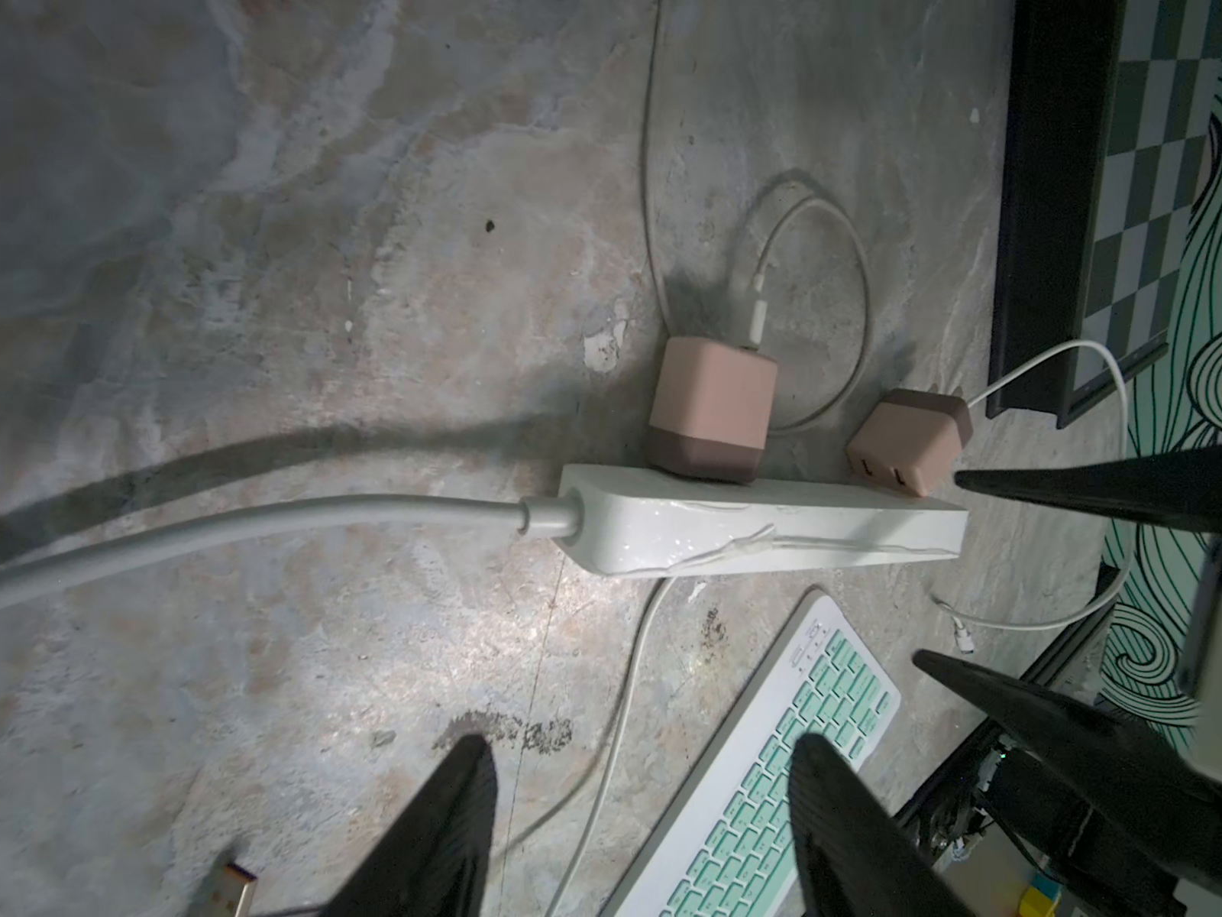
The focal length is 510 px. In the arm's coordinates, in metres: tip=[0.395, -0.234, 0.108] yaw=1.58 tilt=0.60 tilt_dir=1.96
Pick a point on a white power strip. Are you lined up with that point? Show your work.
White power strip: at (748, 524)
Spot straight below the gripper: (485, 560)
Offset right in the image ≈ 0.083 m
Offset up in the image ≈ 0.007 m
Image right, in the arm's axes = (cos(yaw), sin(yaw)) = (cos(1.58), sin(1.58)) = (-0.009, 1.000)
Image up, in the arm's axes = (-sin(yaw), cos(yaw)) = (-1.000, -0.009)
Move = offset right × image right + offset up × image up = 0.083 × (-0.009, 1.000) + 0.007 × (-1.000, -0.009) = (-0.008, 0.083) m
Target = tip + move = (0.395, -0.234) + (-0.008, 0.083) = (0.387, -0.151) m
Distance to move = √((-0.008)² + 0.083²) = 0.083 m
Lined up (within 0.02 m)? 0.083 ≥ 0.02, so no
